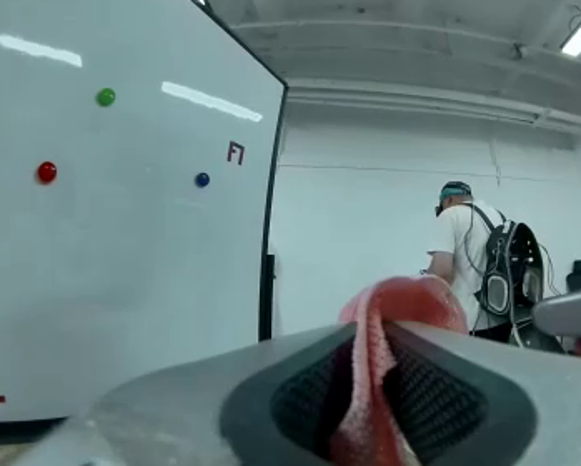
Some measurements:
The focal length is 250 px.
Question: what is distance of pixel (305, 265) to the camera
I need it in cm.
Answer: Around 255 cm.

Question: What is the true 3D distance from pixel (340, 297) to pixel (305, 265)? I need it in cm.
Answer: Just about 46 cm.

Question: What's the as-the-crow-flies distance from pixel (568, 70) to pixel (172, 133)? I need it in cm.
Answer: About 403 cm apart.

Question: I want the one farther from the camera, pixel (172, 133) or pixel (568, 70).
Answer: Pixel (568, 70), I'd say.

Question: What is the distance between the camera and pixel (402, 30)? I need it in cm.
Answer: Close to 192 cm.

Question: How far is it from pixel (388, 148) over to pixel (521, 157)? I need it in cm.
Answer: Straight line: 170 cm.

Question: Tell me the distance from the camera to pixel (388, 148). I need it in cm.
Answer: Pixel (388, 148) sits about 249 cm away.

Question: What distance is pixel (521, 157) from the camera at? I need it in cm.
Answer: 206 cm from the camera.

